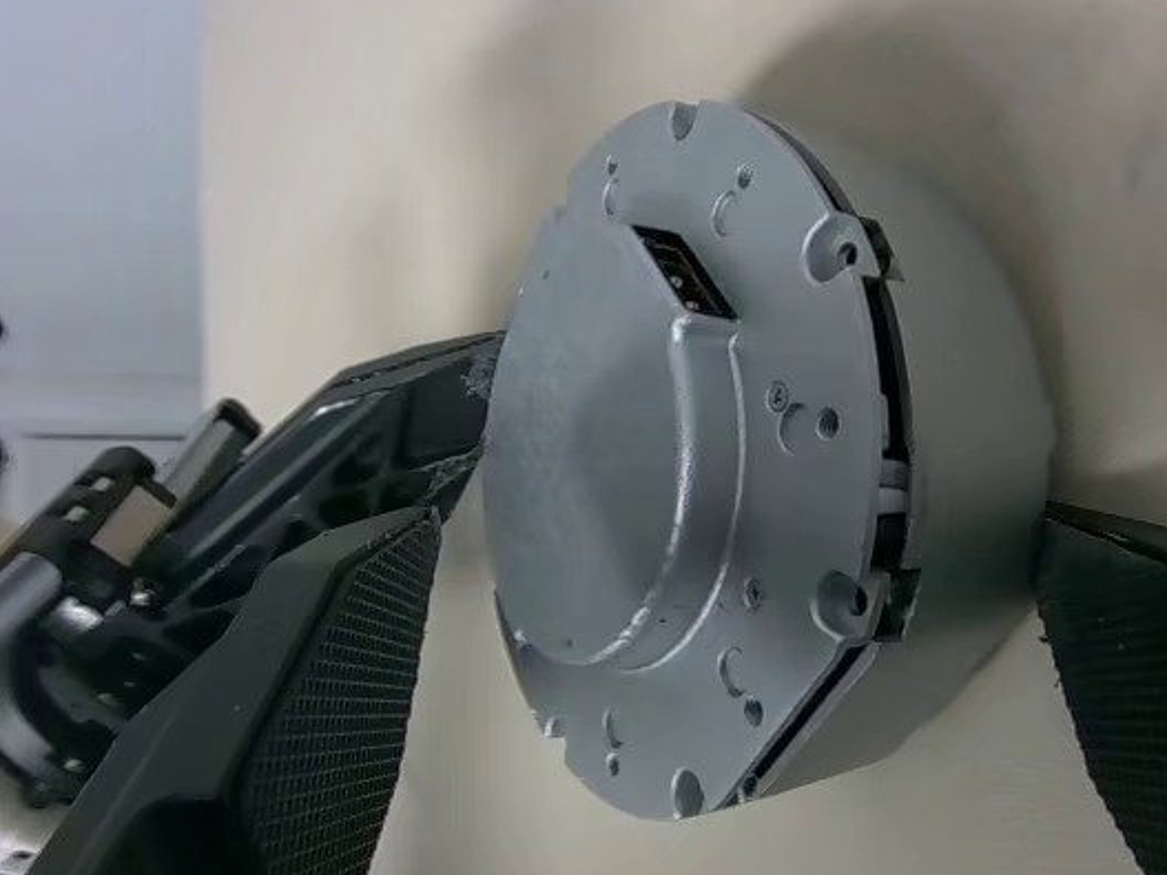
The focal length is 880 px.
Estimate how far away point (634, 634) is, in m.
0.099
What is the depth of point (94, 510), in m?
0.139
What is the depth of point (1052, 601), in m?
0.084
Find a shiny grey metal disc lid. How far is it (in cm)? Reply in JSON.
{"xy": [674, 461], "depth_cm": 8.9}
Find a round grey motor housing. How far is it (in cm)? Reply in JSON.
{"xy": [946, 461], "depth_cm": 8.1}
